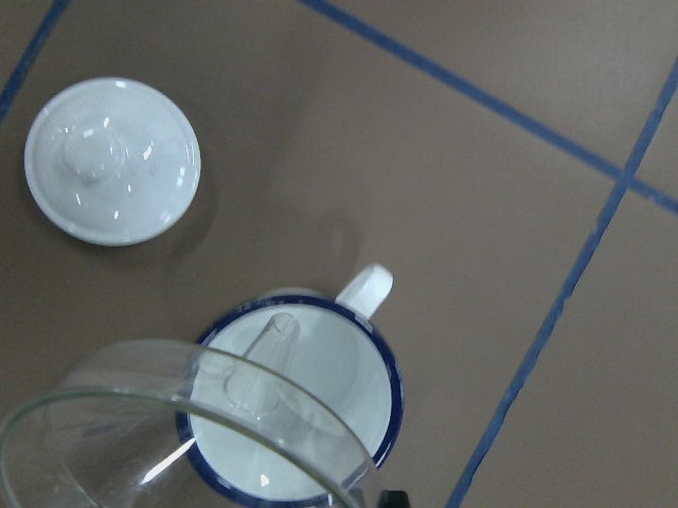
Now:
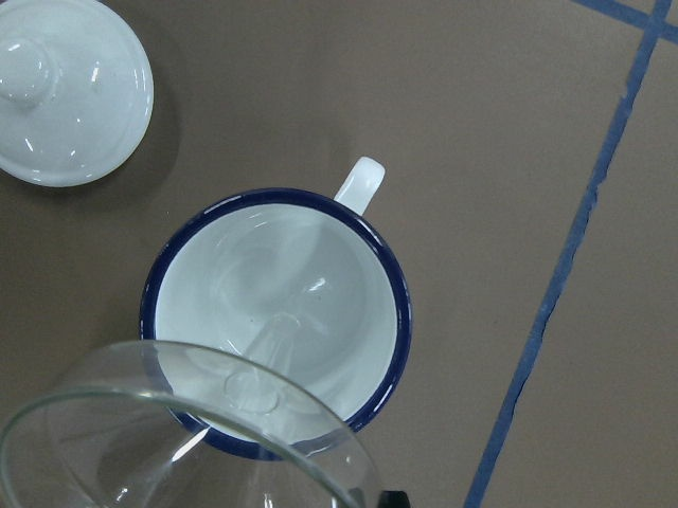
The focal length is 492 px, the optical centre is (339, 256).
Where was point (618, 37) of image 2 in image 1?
[594, 180]
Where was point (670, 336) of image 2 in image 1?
[609, 434]
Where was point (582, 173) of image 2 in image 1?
[552, 288]
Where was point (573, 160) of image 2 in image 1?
[546, 277]
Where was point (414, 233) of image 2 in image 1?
[406, 322]
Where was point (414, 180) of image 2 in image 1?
[412, 277]
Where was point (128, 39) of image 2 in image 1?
[185, 128]
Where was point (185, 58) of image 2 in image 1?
[230, 148]
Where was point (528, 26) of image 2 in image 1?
[522, 162]
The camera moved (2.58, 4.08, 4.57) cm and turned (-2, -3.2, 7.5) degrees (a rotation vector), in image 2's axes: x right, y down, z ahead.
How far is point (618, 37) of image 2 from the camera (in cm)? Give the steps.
In image 1: (594, 180)
Lens distortion: small
Without the rotation = (594, 180) rotated by (2, 3.2, -7.5) degrees = (618, 124)
Shift in y = 124 − 37 = 87 px
Pixels from centre = 124 − 256 = -132 px
Depth = (focal length × move down − pixels from centre × move ahead) ÷ shift = (492 × 4.08 − (-132) × 4.57) ÷ 87 = (2007.36 − (-603.24)) ÷ 87 = 2610.6 ÷ 87 = 30.0 cm
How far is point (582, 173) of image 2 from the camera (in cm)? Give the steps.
In image 1: (552, 288)
Lens distortion: small
Without the rotation = (552, 288) rotated by (2, 3.2, -7.5) degrees = (587, 241)
Shift in y = 241 − 173 = 68 px
Pixels from centre = 241 − 256 = -15 px
Depth = (focal length × move down − pixels from centre × move ahead) ÷ shift = (492 × 4.08 − (-15) × 4.57) ÷ 68 = (2007.36 − (-68.55)) ÷ 68 = 2075.91 ÷ 68 = 30.5 cm
